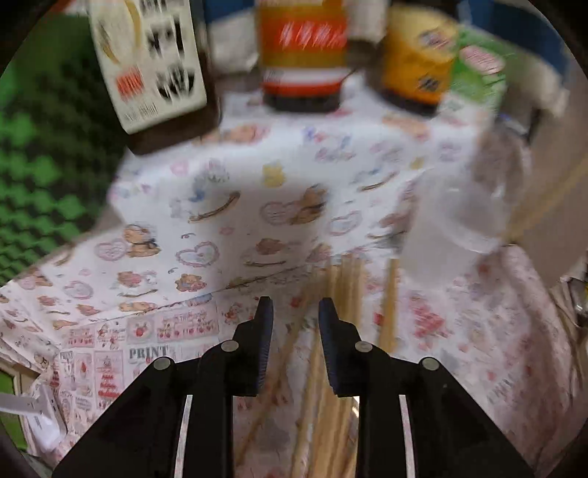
Compared with point [376, 352], is point [314, 212] farther from the camera? (Y/N)
Y
Point [353, 372] is how far from the camera? Reply in plain English.
Maybe 2.7 inches.
Range to point [259, 98]? Reply in plain English.
Approximately 6.0 inches.
Which is farther away in this picture, point [474, 194] or point [164, 370]? Reply in plain English.
That's point [474, 194].
What's the straight distance from point [314, 212] over to point [259, 98]? Reply in plain English.
About 4.2 inches.
What's the camera depth reading for point [329, 227]? Reply in plain English.
Somewhere near 7.9 inches.
How far does point [164, 370] sit from point [353, 372]? Reply in plain English.
roughly 2.7 inches
